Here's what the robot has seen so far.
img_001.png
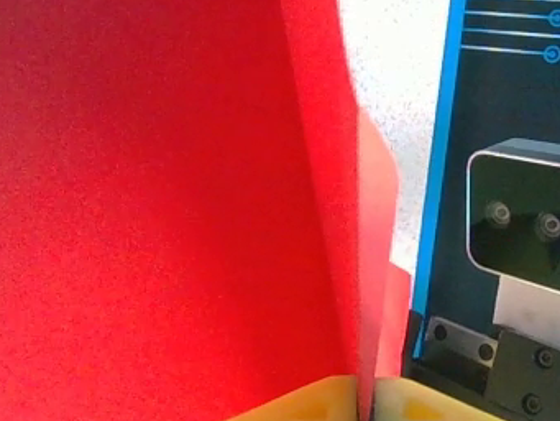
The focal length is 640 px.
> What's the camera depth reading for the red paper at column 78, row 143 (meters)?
Depth: 0.197 m.
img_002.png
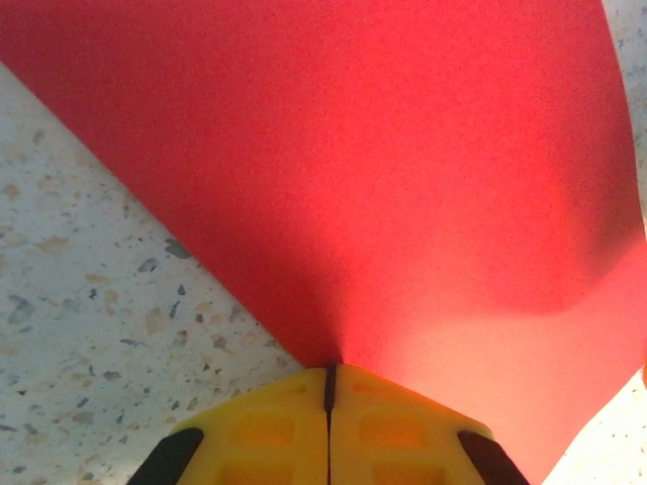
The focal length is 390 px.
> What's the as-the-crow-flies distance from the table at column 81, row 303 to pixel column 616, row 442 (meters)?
Close to 0.189 m.
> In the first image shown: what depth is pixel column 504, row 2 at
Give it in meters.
Estimated at 0.639 m.
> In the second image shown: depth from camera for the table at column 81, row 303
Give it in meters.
0.068 m.
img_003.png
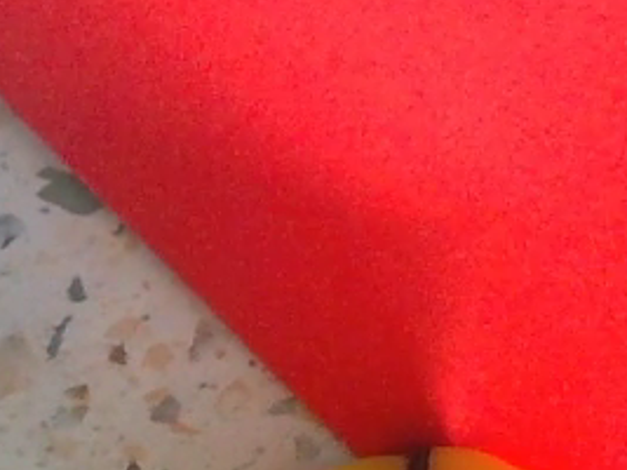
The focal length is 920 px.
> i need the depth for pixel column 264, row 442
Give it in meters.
0.086 m from the camera.
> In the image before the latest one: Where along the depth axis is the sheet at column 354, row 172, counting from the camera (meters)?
About 0.079 m from the camera.
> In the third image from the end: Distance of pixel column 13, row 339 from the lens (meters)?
It's roughly 0.194 m from the lens.
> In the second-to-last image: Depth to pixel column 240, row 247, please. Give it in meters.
0.075 m from the camera.
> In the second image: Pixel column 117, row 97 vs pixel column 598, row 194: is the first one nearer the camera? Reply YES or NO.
YES
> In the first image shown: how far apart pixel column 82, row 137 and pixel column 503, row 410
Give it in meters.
Estimated: 0.155 m.
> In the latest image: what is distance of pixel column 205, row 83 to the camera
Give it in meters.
It's 0.068 m away.
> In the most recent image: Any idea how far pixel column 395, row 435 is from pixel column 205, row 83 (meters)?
Just about 0.039 m.
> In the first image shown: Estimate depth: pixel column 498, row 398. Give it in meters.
Depth: 0.202 m.
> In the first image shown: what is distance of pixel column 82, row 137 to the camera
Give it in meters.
I'd say 0.198 m.
